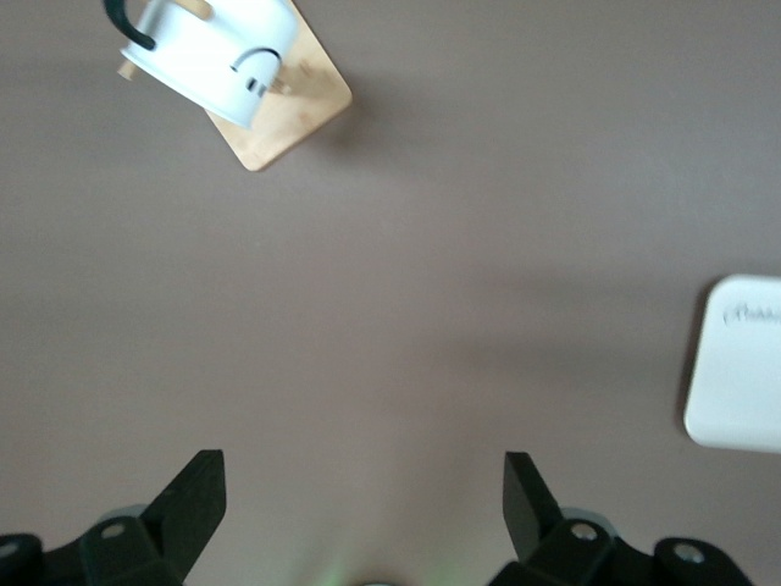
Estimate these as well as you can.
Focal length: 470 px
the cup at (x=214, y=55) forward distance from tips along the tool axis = 15.7 centimeters.
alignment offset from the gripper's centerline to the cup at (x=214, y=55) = 10.6 centimeters to the left, 20.6 centimeters up.
